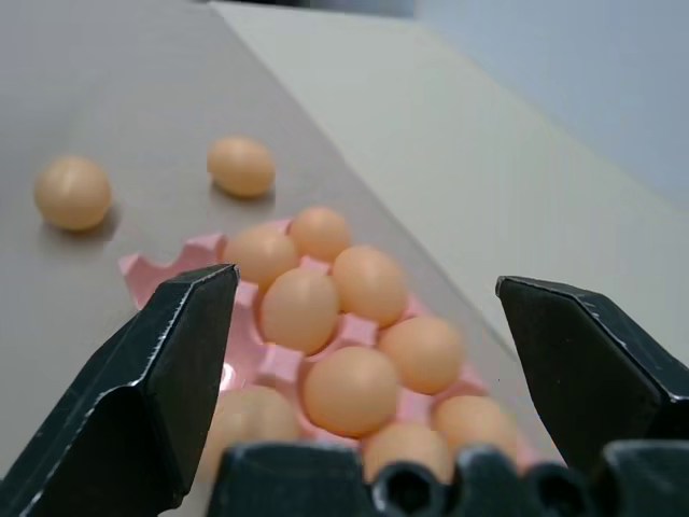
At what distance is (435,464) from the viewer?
0.543 feet

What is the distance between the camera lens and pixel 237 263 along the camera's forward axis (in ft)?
0.741

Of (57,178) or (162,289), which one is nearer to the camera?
(162,289)

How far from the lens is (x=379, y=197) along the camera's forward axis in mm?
369

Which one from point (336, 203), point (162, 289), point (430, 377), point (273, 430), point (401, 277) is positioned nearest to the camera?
point (162, 289)

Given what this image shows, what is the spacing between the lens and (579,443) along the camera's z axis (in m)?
0.072

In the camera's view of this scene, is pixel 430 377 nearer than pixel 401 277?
Yes

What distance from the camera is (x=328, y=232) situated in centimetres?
25.7

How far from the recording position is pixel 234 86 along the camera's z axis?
444 millimetres

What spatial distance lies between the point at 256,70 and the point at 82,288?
350 millimetres

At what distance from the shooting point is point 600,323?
6.8 cm

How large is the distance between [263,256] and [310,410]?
8.3cm

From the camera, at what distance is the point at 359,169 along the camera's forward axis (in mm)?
392

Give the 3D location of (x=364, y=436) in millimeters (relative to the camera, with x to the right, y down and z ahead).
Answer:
(10, 77, 181)

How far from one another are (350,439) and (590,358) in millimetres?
132

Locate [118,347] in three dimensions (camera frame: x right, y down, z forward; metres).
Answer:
(-0.032, 0.013, 0.061)

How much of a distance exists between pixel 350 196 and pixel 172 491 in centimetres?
30.7
